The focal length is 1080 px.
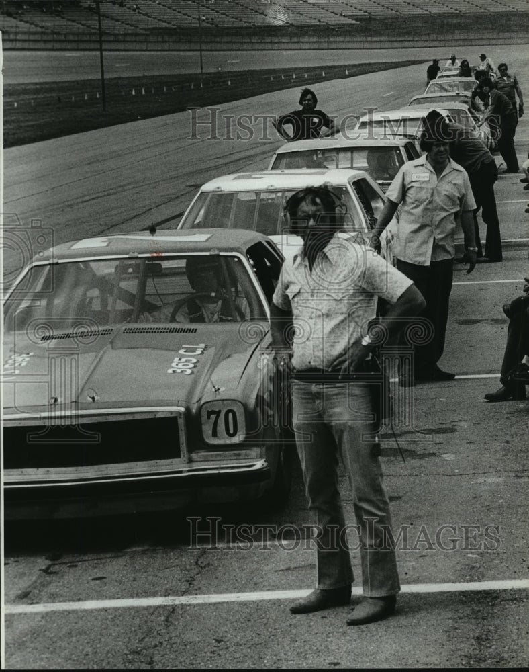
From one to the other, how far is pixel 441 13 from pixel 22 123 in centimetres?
2979

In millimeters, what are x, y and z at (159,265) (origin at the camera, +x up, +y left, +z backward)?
(428, 641, -6590)

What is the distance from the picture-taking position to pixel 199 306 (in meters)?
6.62

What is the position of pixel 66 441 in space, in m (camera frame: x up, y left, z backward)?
(-0.51, 0.96, -5.25)

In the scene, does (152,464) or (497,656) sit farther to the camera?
(152,464)

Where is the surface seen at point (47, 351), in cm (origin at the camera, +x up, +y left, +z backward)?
(-8, 121, -605)

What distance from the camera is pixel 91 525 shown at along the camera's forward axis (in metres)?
5.70

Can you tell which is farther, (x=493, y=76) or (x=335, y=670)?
(x=493, y=76)

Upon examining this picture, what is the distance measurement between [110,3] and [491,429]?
904 inches

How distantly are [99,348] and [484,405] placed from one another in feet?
9.82

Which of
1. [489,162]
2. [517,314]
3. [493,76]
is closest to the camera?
[517,314]

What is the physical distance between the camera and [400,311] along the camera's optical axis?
4434mm

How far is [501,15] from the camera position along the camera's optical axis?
124ft

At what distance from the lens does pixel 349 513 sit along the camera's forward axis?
573 centimetres

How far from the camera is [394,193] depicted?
7.84m

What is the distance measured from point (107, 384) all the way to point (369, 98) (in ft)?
127

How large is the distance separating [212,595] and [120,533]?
104 cm

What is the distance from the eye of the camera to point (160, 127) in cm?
3609

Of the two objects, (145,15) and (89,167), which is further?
(145,15)

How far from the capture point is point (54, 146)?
90.7ft

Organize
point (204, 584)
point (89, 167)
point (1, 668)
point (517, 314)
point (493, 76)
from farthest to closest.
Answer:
point (493, 76), point (89, 167), point (517, 314), point (204, 584), point (1, 668)

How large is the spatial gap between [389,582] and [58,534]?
2.02 m

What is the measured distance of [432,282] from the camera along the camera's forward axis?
8.05 m
